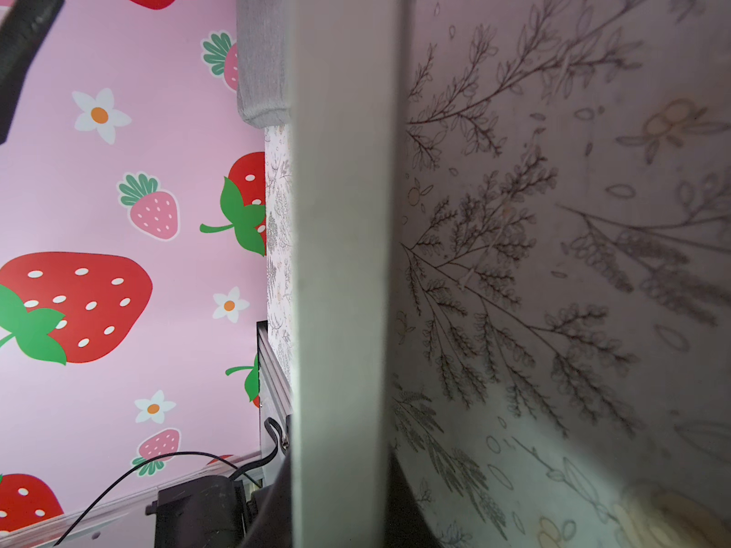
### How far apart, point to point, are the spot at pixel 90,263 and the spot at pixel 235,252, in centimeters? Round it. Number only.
20

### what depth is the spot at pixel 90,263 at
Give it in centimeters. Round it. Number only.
41

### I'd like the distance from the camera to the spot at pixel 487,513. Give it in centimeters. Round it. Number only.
14

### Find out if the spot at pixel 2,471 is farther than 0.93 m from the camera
No.

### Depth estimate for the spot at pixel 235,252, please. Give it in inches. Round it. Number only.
20

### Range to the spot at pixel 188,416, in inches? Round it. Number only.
22

